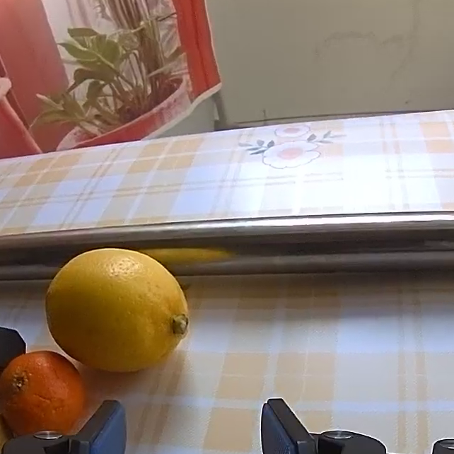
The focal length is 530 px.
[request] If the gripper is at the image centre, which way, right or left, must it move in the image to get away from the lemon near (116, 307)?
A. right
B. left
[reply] A.
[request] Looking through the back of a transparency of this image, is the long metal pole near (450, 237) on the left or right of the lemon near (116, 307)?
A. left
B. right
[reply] A.
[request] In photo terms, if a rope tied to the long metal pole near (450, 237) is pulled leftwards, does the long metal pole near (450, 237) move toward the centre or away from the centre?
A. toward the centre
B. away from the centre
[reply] A.
